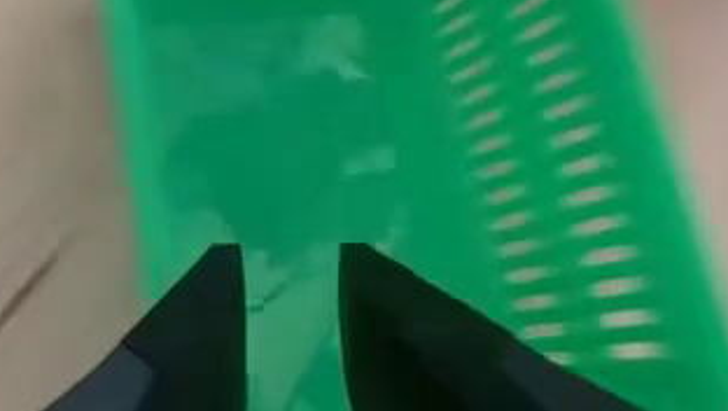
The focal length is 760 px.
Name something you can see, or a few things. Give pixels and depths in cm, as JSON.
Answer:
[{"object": "green basket", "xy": [414, 136], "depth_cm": 20.9}]

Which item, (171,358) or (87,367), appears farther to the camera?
(87,367)

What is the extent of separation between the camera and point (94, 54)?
0.179 meters

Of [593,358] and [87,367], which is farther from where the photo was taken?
[593,358]

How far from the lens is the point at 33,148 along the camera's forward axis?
0.552ft

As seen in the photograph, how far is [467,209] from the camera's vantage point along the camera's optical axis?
0.210 m

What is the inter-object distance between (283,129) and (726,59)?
6.07 inches

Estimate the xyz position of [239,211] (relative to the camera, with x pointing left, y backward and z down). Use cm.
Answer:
(3.2, -18.5, 0.1)

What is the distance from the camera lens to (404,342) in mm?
81

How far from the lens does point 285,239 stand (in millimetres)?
188

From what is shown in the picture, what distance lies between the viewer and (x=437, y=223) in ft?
0.675

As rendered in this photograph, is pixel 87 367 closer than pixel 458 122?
Yes

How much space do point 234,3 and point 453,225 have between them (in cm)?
8.4

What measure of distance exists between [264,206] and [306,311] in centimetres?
2.8

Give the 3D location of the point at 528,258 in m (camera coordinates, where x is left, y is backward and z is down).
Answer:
(-0.041, -0.204, 0.013)

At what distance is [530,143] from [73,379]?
0.411 ft

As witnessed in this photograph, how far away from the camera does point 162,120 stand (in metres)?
0.183

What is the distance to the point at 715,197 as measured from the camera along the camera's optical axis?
0.803 feet
